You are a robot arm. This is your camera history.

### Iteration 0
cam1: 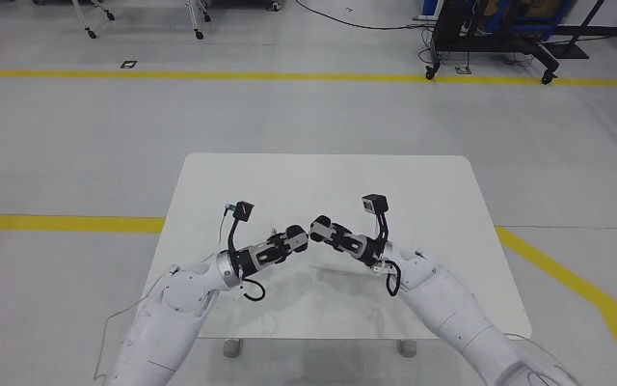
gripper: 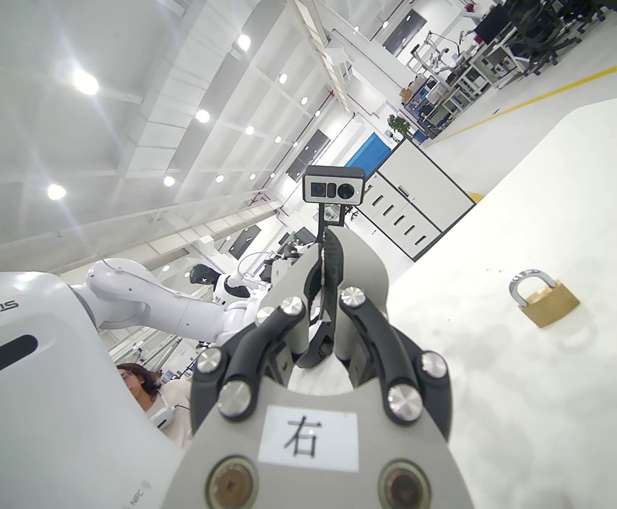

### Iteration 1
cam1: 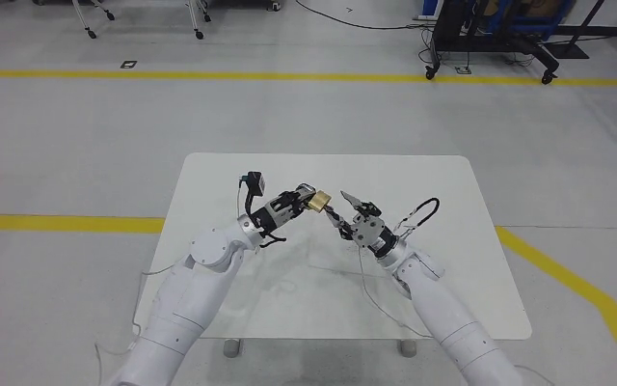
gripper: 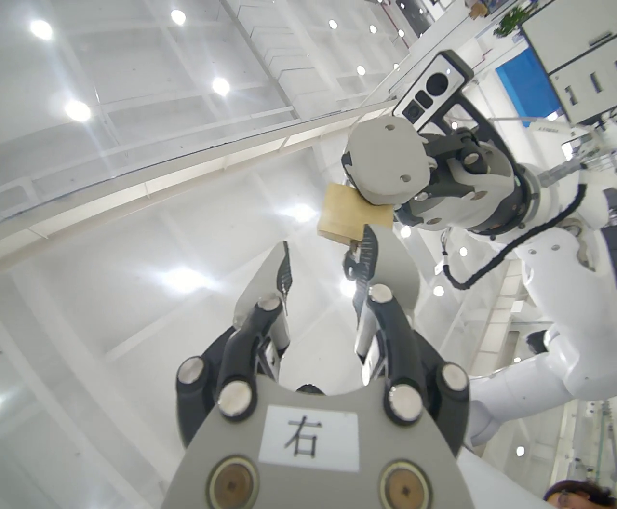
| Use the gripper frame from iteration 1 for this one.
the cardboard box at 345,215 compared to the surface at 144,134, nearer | the cardboard box at 345,215 |
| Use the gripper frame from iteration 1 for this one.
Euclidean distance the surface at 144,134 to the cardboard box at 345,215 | 10.8 feet |
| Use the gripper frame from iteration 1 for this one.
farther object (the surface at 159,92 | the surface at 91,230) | the surface at 159,92 |
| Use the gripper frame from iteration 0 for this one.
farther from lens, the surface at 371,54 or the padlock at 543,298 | the surface at 371,54 |
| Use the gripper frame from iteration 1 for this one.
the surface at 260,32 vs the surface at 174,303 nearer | the surface at 174,303 |
